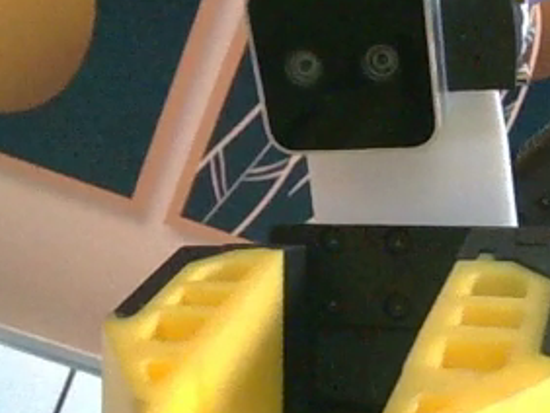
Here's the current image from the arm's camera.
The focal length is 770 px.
Prompt: Which one is more distant from the lens: the surface at [100, 226] or the surface at [361, 238]?
Response: surface at [100, 226]

Prompt: Does the surface at [180, 339] sit beyond the 4 inches mark from the camera? (Y/N)
Response: Y.

Prompt: Depth check: which is nearer the camera, the surface at [221, 394] or the surface at [340, 232]?
Response: surface at [221, 394]

Prompt: Any idea how far the surface at [511, 250] is from the surface at [361, 238] in inches? Digits only.
Response: 1.5

Prompt: Between the surface at [221, 394] and the surface at [340, 232], how far is it in inches? Digits only.
Response: 2.4

Prompt: Report the depth value at the surface at [511, 250]. Measure in inches. Digits only.
Response: 6.1

Prompt: Estimate the real-world distance between the surface at [100, 226] and the surface at [180, 339]. Measure in inches. Digits only.
Response: 20.5

Prompt: In this picture, how far from the camera is the surface at [392, 380] in inches? Digits only.
Response: 7.2

